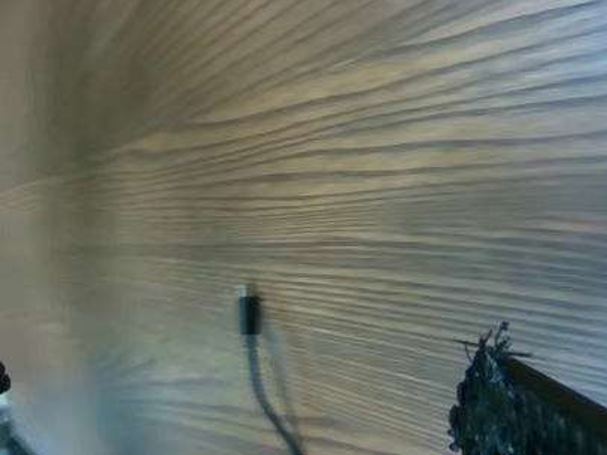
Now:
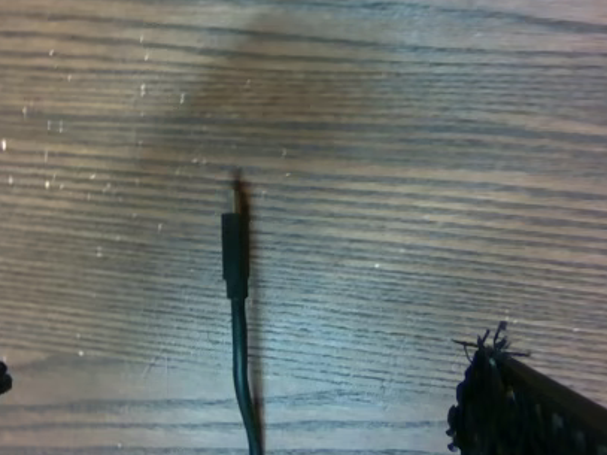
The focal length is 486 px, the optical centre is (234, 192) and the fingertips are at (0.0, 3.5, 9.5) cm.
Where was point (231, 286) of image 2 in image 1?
[247, 340]
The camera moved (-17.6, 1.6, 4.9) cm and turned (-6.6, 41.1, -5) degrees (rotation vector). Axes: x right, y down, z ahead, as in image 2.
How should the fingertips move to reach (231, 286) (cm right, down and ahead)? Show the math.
Same point in image 1: (247, 340)
Lens distortion: small
With the camera's turn undone = (247, 340) rotated by (6.6, -41.1, 5) degrees = (-177, 295)
Parallax in x = -177 − 231 = -408 px
Pixels from centre = -177 − 234 = -411 px
Depth = (focal length × move right − pixels from centre × move ahead) ÷ parallax = (486 × (-17.6) − (-411) × 4.9) ÷ (-408) = (-8553.6 − (-2013.9)) ÷ (-408) = -6539.7 ÷ (-408) = 16.0 cm
Right of the camera = (x − centre x) × depth ÷ focal length = (231 − 234) × 16.0 ÷ 486 = -0.1 cm
Down from the camera = (y − centre y) × depth ÷ focal length = (286 − 192) × 16.0 ÷ 486 = 3.1 cm
Offset = (right, down, depth) − fingertips = (-0.1, 3.1, 16.0) − (0.0, 3.5, 9.5) = (-0.1, -0.4, 6.5) cm
Between the fingers? no
